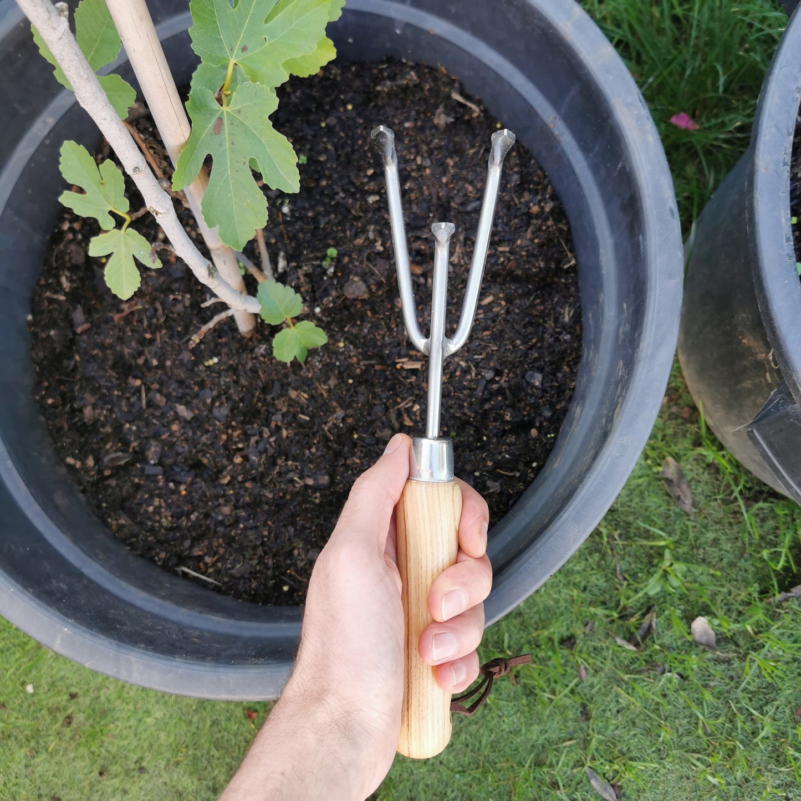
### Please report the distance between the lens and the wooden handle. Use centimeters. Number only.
39.2

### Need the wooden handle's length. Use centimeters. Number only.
11.5

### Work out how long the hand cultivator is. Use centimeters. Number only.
26.6

